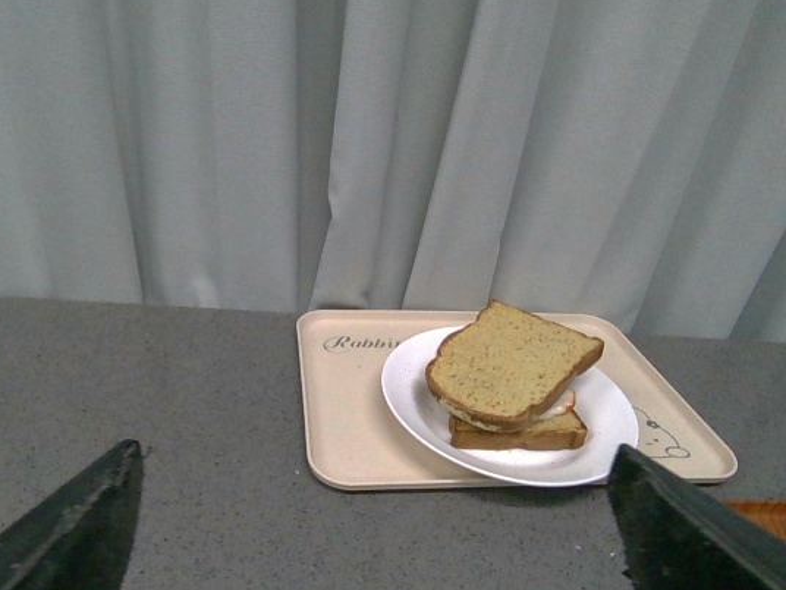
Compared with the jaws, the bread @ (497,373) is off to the right.
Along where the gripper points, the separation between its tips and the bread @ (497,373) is 13.8 inches.
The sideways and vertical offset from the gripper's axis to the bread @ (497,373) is 5.8 inches to the right and 7.8 inches down.
